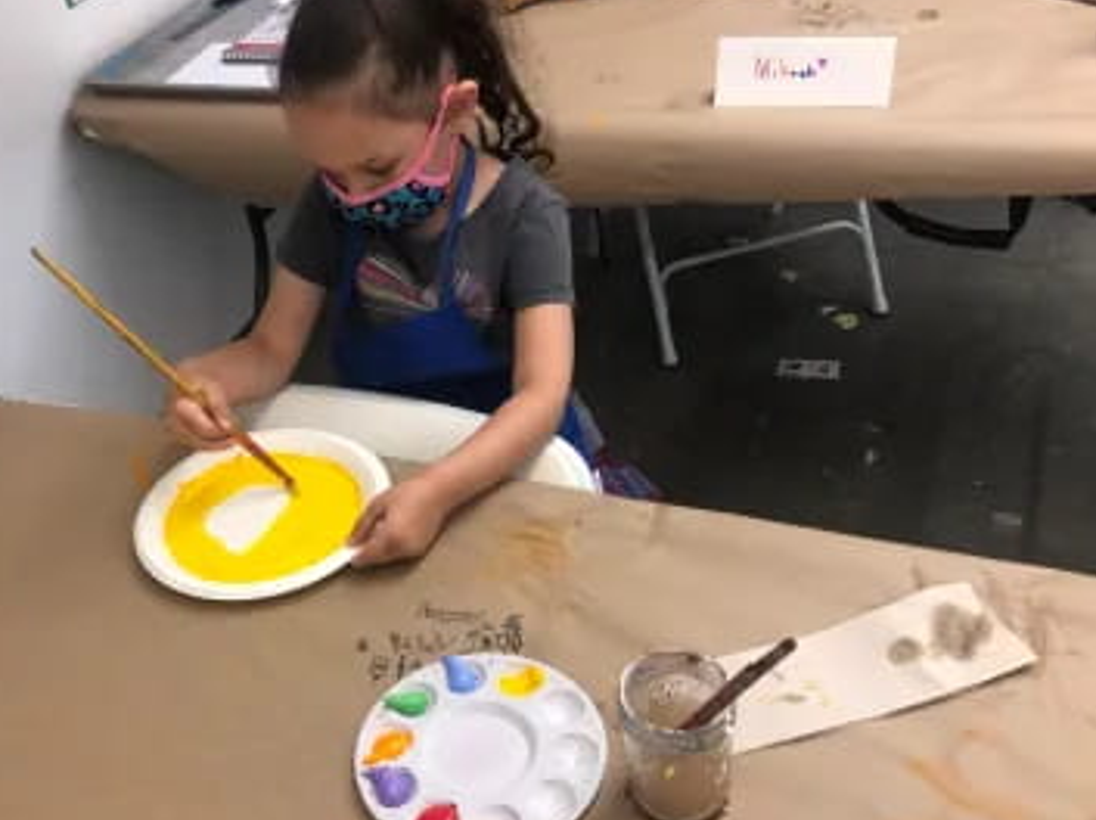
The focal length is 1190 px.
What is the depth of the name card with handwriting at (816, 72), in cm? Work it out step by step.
Opposite edges: (715, 72), (894, 72)
Actual size parallel to the image plane ~ 22.3 cm
Apparent size = 894 - 715 = 179 px
Distance from the camera = focal length * actual size / apparent size = 1190 * 22.3 / 179 = 148.3 cm
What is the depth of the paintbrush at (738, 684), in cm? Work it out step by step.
Opposite edges: (686, 731), (791, 637)
Actual size parallel to the image plane ~ 7.4 cm
Apparent size = sqrt((791 - 686)**2 + (731 - 637)**2) = 141 px
Distance from the camera = focal length * actual size / apparent size = 1190 * 7.4 / 141 = 62.5 cm
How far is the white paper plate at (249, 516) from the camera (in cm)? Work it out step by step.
Opposite edges: (138, 561), (389, 472)
Actual size parallel to the image plane ~ 20.7 cm
Apparent size = sqrt((389 - 138)**2 + (561 - 472)**2) = 266 px
Distance from the camera = focal length * actual size / apparent size = 1190 * 20.7 / 266 = 92.6 cm
